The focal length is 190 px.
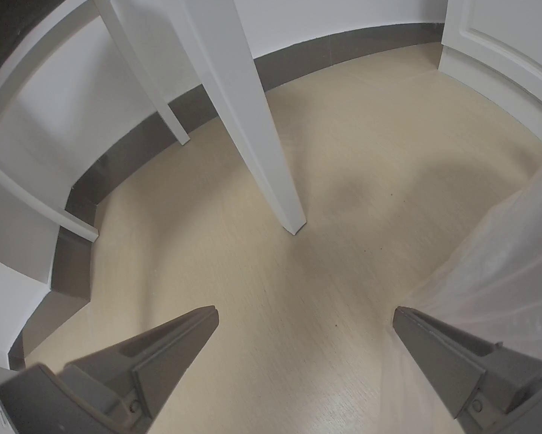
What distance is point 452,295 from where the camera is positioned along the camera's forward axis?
6.10 inches

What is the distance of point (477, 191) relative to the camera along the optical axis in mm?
192

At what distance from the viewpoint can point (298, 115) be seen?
0.380 metres

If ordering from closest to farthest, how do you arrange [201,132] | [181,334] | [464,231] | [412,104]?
[181,334] < [464,231] < [412,104] < [201,132]

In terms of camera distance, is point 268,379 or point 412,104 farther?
point 412,104

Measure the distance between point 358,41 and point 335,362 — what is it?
76.6 centimetres

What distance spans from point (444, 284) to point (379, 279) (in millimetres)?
84

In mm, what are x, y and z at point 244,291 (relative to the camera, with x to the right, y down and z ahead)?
(-35, 94, 242)

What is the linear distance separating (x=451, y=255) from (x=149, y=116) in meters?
0.624

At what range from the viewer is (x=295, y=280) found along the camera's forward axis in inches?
9.00

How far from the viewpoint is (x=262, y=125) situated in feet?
0.401

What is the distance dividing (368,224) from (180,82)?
1.588 ft

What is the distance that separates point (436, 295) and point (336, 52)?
64.1 centimetres

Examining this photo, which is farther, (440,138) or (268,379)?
(440,138)

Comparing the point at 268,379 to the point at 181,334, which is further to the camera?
the point at 268,379

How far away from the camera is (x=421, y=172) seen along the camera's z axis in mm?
238

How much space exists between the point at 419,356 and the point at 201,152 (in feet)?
1.516

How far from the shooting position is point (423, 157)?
0.248m

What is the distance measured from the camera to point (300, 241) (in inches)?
9.84

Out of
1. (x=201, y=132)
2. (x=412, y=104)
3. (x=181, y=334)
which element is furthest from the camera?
(x=201, y=132)

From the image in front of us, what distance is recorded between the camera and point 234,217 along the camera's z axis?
30.0cm

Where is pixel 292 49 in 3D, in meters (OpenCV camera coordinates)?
(0.039, -0.433, 0.401)

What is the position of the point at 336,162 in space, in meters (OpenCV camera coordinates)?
(0.104, -0.089, 0.293)
